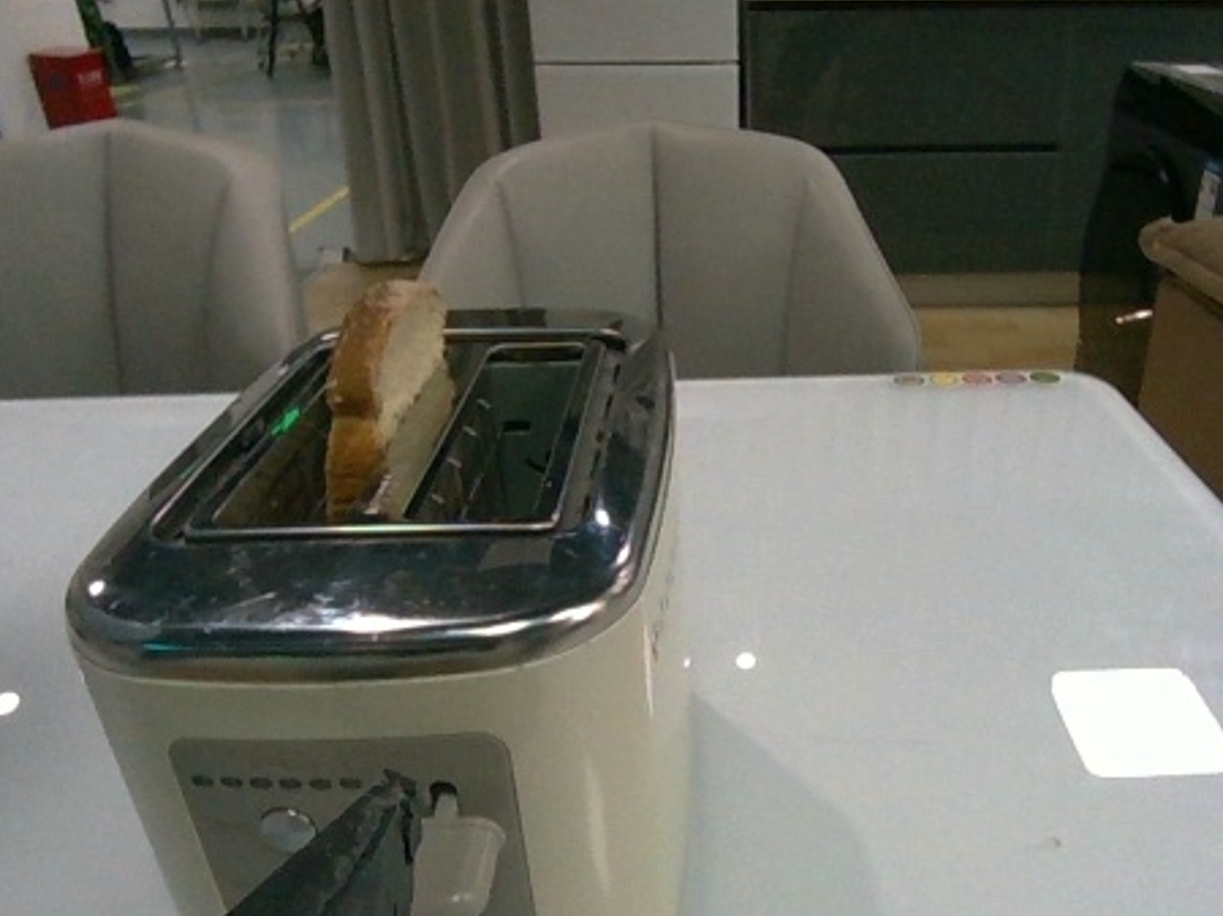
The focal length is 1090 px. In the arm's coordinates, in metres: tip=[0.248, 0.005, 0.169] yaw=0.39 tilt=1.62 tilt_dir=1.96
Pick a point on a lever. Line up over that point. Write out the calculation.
Lever: at (455, 865)
Where the gripper would land: below the image
Offset right in the image: about -0.075 m
Offset up in the image: about 0.110 m
Image right, in the arm's axes = (cos(yaw), sin(yaw)) = (cos(0.39), sin(0.39)) = (0.925, 0.380)
Image up, in the arm's axes = (-sin(yaw), cos(yaw)) = (-0.380, 0.925)
Move = offset right * image right + offset up * image up = -0.075 * (0.925, 0.380) + 0.110 * (-0.380, 0.925) = (-0.111, 0.073) m
Target = tip + move = (0.248, 0.005) + (-0.111, 0.073) = (0.137, 0.078) m
Length of the move = sqrt((-0.111)^2 + 0.073^2) = 0.133 m
Lined up before moving (within 0.02 m)? 0.133 >= 0.02, so no
